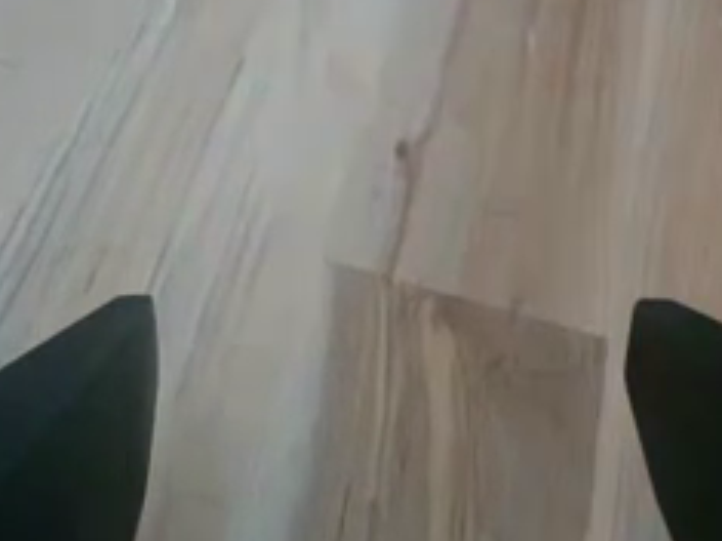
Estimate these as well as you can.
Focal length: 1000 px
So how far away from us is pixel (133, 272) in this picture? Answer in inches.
5.6in

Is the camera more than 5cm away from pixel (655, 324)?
Yes

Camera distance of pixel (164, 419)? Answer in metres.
0.131m

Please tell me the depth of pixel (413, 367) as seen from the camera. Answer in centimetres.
13.9cm

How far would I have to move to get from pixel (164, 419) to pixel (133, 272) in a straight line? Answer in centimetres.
2.3cm

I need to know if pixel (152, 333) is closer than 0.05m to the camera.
No

